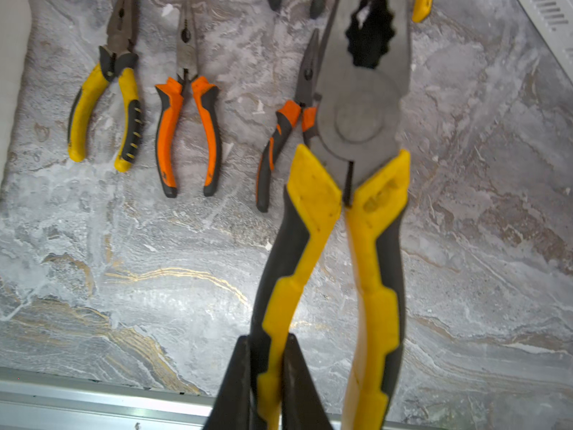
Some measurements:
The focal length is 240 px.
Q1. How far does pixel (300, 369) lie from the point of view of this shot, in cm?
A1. Approximately 7.5 centimetres.

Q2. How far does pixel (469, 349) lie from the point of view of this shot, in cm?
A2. Approximately 26.7 centimetres.

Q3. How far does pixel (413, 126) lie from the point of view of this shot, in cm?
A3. Approximately 25.1 centimetres.

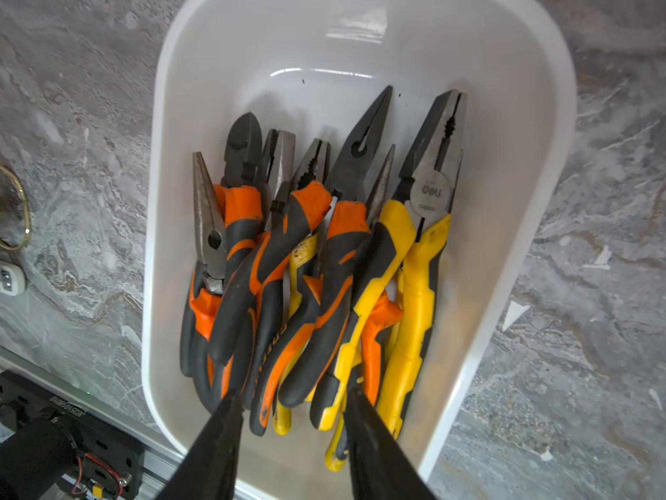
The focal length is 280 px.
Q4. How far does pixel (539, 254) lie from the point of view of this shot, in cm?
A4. Approximately 17.5 centimetres.

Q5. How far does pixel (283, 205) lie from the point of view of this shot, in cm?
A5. Approximately 15.7 centimetres.

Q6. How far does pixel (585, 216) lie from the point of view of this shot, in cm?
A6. Approximately 16.8 centimetres.

